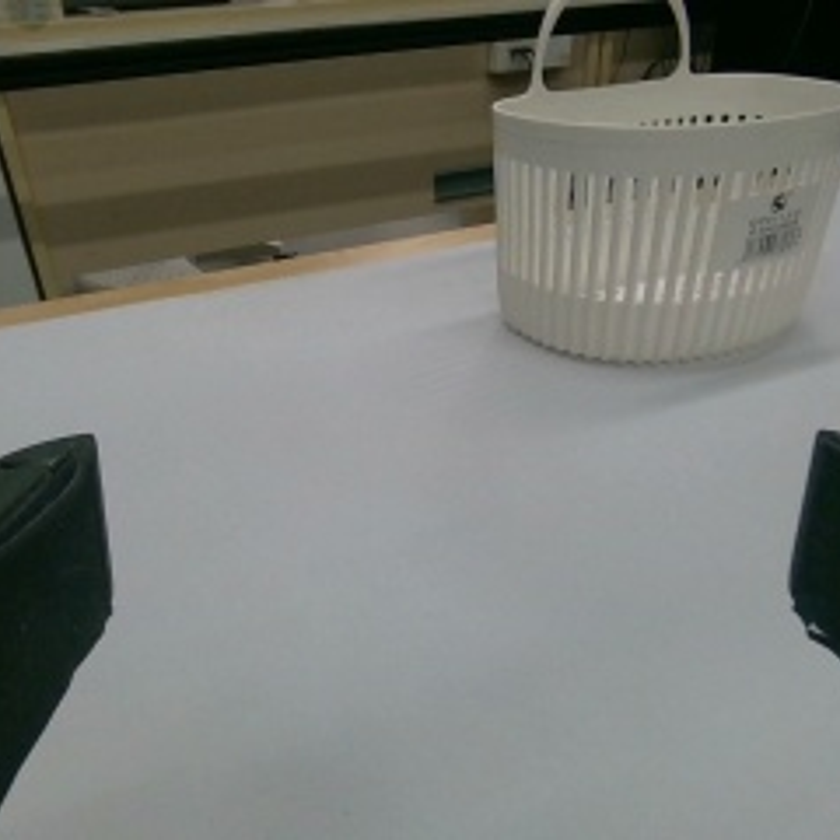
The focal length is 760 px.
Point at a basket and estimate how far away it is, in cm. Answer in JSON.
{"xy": [670, 176], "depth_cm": 28.1}
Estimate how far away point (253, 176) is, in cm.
144.7
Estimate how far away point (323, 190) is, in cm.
151.2
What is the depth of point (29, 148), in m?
1.287
